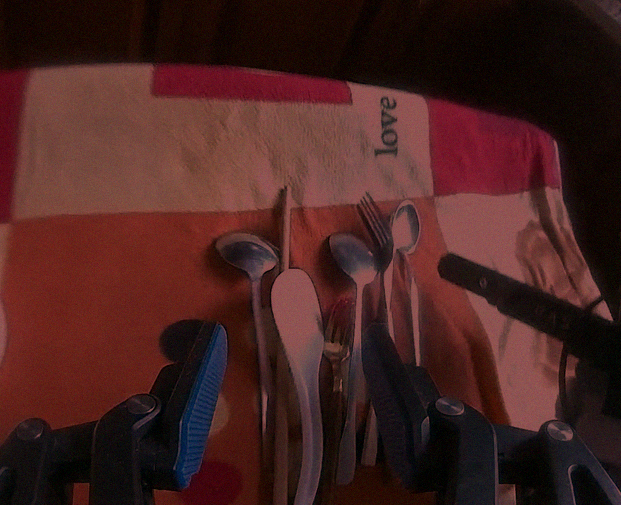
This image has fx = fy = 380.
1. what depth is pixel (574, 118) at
Around 26.5 inches.
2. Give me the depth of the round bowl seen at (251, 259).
Around 9.5 inches.
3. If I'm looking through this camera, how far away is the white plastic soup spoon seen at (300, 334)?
Around 8.4 inches.
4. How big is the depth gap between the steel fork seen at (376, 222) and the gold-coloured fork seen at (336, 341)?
Around 2.5 inches.
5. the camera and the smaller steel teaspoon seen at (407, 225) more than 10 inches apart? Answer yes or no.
Yes.
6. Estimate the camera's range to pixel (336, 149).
Around 11.8 inches.
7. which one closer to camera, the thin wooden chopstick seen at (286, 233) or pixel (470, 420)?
Pixel (470, 420).
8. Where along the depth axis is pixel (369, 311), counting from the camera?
Around 10.2 inches.
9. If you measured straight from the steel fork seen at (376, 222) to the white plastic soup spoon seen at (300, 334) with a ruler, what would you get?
Around 5.0 inches.
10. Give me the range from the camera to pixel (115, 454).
Around 2.4 inches.
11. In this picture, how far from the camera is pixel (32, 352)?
Around 6.6 inches.
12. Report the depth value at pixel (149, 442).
Around 2.8 inches.
